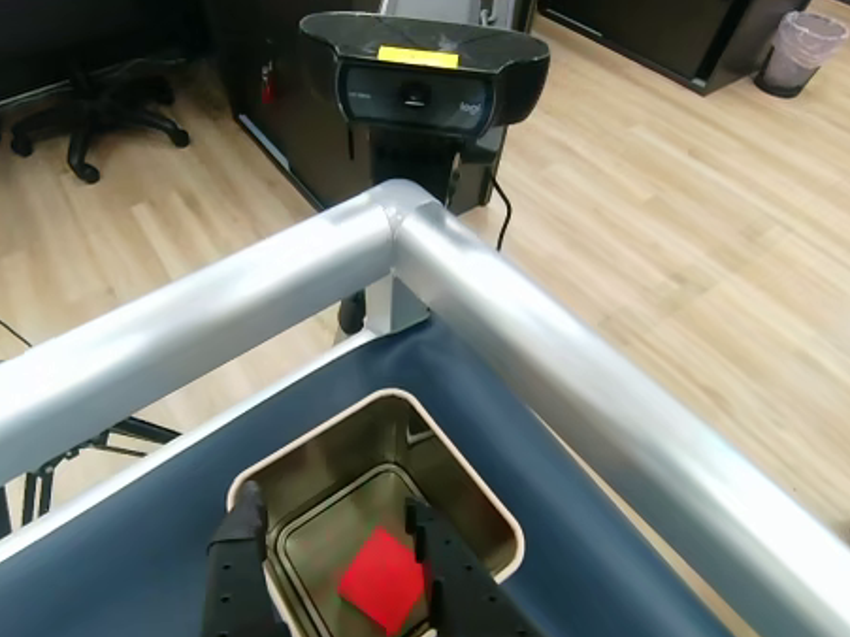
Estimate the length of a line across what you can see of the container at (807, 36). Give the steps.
True span ≈ 19.3 cm
Edge pixels: (777, 35), (817, 69)
Span in the image = √((817 − 777)² + (69 − 35)²) = 52 px
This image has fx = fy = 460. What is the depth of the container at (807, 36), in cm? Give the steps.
Depth = focal length × true span ÷ span in the image = 460 × 19.3 ÷ 52 = 170.7 cm
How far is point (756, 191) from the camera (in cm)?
150.5
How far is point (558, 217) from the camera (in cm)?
146.2
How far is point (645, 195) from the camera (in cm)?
150.4
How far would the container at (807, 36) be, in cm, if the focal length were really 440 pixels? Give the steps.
Depth = focal length × true span ÷ span in the image = 440 × 19.3 ÷ 52 = 163.3 cm
